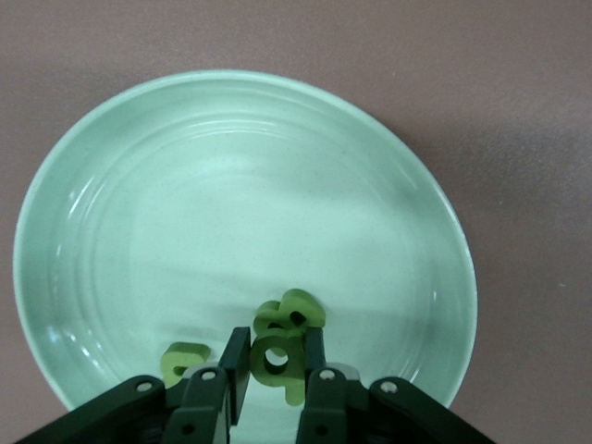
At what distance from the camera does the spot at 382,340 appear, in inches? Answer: 6.7 in from the camera.
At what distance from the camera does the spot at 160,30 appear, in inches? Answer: 5.9 in from the camera.
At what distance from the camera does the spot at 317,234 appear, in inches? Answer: 6.3 in from the camera.
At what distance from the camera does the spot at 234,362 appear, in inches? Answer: 5.1 in from the camera.
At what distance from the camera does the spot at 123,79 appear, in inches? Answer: 6.1 in from the camera.
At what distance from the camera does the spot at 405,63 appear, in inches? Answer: 5.6 in from the camera.
